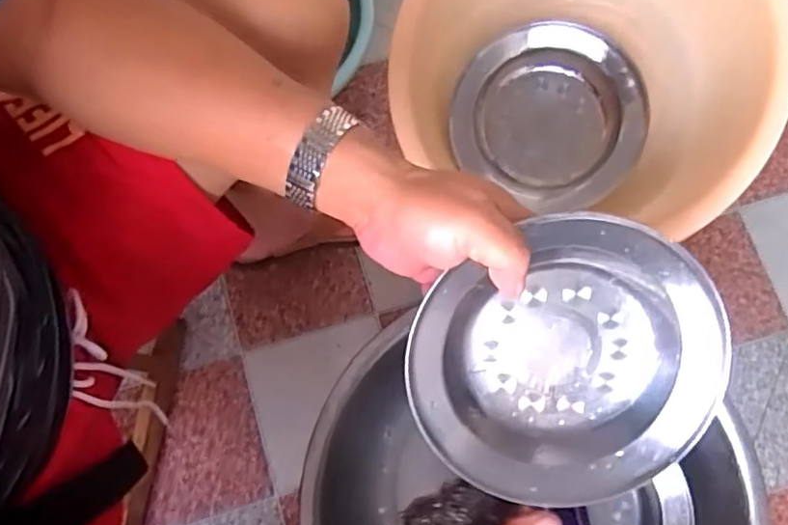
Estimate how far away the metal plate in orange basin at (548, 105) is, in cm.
64.7
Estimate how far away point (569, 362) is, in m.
0.376
